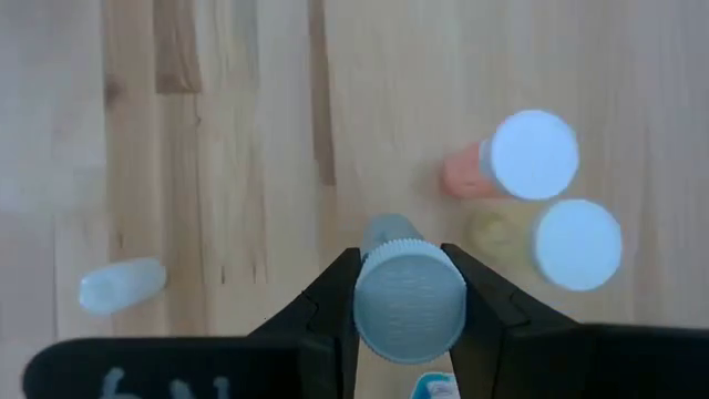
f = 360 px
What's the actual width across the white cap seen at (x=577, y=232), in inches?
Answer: 1.1in
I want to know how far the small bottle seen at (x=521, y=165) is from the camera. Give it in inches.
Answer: 4.1in
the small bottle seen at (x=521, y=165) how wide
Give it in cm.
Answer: 2.3cm
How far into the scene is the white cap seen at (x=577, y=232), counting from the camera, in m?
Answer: 0.106m
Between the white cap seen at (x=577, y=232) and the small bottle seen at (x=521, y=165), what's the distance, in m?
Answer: 0.026m
